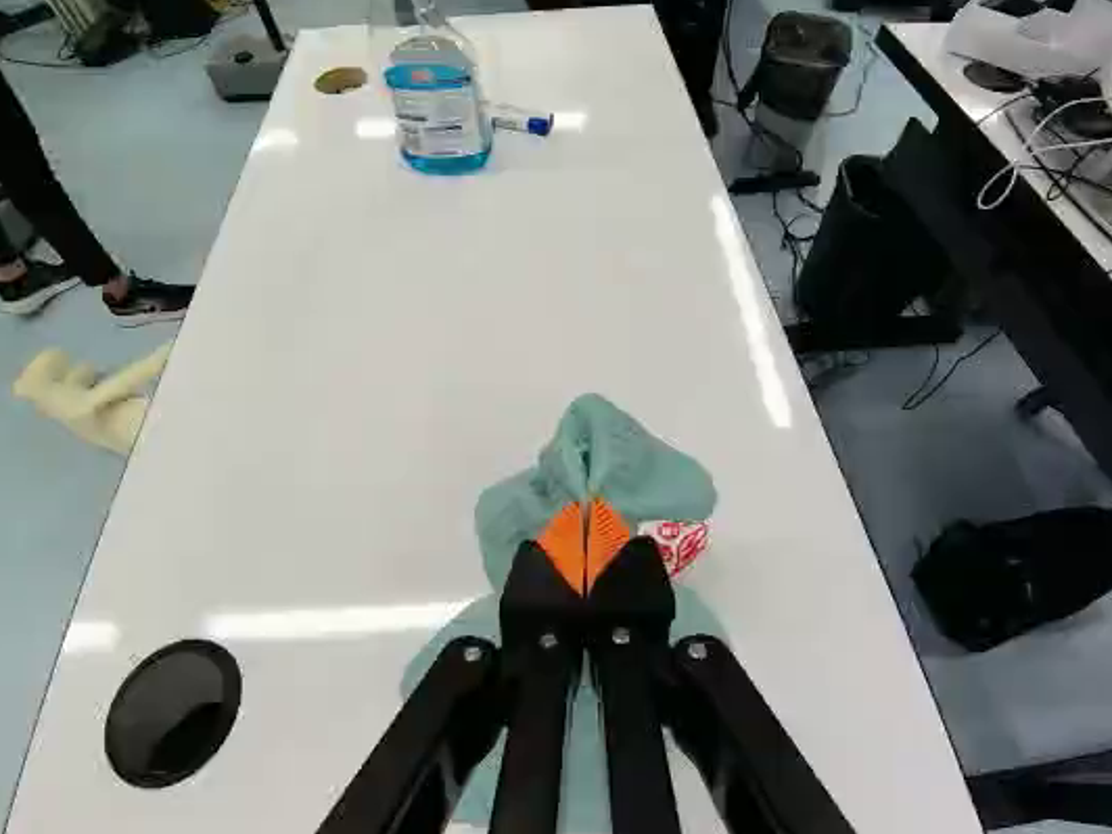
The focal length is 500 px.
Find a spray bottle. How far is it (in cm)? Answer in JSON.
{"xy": [439, 93], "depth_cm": 53.9}
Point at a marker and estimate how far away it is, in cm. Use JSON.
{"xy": [523, 120], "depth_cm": 66.4}
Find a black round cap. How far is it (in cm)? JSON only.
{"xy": [172, 711], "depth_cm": 32.7}
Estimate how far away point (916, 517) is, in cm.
120.4
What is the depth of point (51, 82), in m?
2.350
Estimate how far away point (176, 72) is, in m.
2.327
